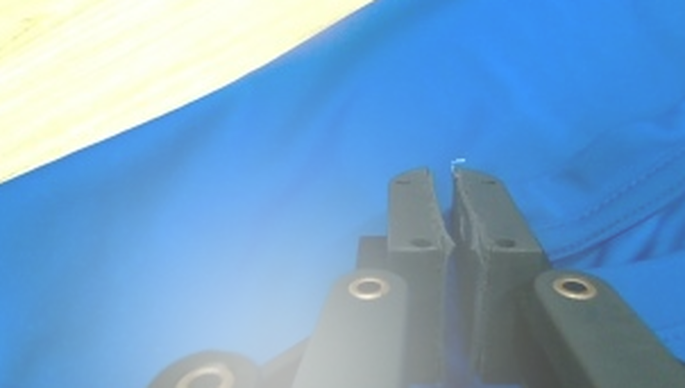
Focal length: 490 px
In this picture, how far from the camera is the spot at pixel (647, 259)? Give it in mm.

About 90mm from the camera.

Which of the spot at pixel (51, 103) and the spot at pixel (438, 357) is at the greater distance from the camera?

The spot at pixel (51, 103) is the farther one.

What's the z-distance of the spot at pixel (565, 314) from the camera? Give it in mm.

Estimated at 62mm.

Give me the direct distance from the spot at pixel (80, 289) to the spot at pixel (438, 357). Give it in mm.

roughly 82mm

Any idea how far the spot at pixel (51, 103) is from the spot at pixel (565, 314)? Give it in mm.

179mm or so.

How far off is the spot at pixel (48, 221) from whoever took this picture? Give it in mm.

It's about 128mm away.

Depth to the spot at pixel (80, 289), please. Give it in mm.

116mm, roughly.

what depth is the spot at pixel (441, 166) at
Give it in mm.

The depth is 121mm.

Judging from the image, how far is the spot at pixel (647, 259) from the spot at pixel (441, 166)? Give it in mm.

They're about 50mm apart.

